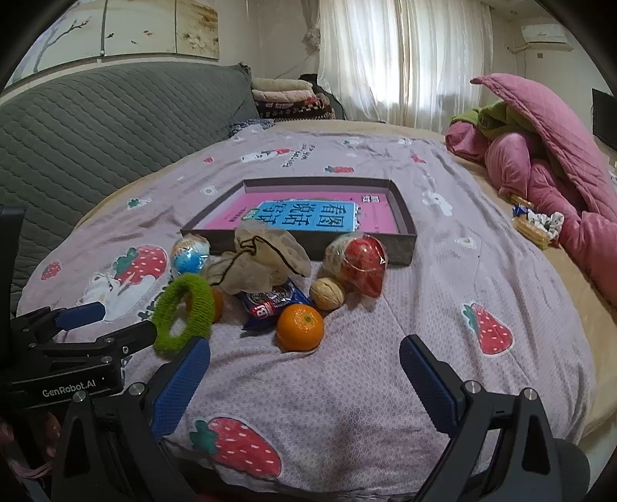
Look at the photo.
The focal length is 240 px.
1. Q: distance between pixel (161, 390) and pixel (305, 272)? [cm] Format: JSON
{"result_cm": 17.5}
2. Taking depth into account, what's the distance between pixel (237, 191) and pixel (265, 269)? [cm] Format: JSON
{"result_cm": 31.0}
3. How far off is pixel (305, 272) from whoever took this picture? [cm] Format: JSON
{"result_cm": 22.6}
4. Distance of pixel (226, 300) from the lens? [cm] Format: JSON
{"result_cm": 23.8}
